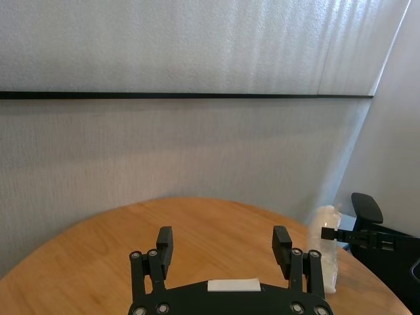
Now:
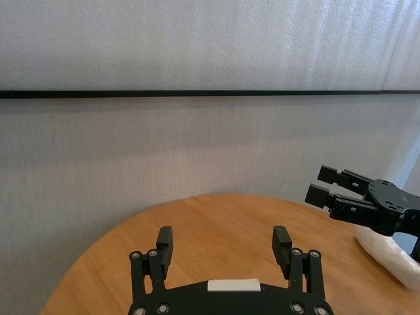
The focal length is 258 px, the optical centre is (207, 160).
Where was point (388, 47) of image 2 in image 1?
[320, 55]
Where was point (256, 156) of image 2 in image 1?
[202, 159]
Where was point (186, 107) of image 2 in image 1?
[125, 110]
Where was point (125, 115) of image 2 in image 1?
[56, 119]
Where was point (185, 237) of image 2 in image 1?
[127, 245]
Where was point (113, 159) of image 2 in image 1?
[45, 166]
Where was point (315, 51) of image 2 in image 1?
[255, 56]
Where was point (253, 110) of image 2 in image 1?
[197, 113]
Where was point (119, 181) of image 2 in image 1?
[52, 190]
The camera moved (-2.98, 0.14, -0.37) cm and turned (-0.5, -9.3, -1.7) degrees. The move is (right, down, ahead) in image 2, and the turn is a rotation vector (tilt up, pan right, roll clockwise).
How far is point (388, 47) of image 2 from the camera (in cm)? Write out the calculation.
Match in image 1: (320, 55)
Lens distortion: small
Corrected for the turn = (320, 55) rotated by (0.5, 9.3, 1.7) degrees = (378, 47)
Shift in x = 378 - 388 = -10 px
Pixels from centre = 378 - 207 = 171 px
Depth = (focal length * move right - pixels from centre * move ahead) / shift = (258 * (-2.98) - 171 * (-0.37)) / (-10) = (-768.84 - (-63.27)) / (-10) = -705.57 / (-10) = 70.6 cm
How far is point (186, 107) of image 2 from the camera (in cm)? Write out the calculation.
Match in image 1: (125, 110)
Lens distortion: small
Corrected for the turn = (125, 110) rotated by (0.5, 9.3, 1.7) degrees = (171, 108)
Shift in x = 171 - 186 = -15 px
Pixels from centre = 171 - 207 = -36 px
Depth = (focal length * move right - pixels from centre * move ahead) / shift = (258 * (-2.98) - (-36) * (-0.37)) / (-15) = (-768.84 - 13.32) / (-15) = -782.16 / (-15) = 52.1 cm
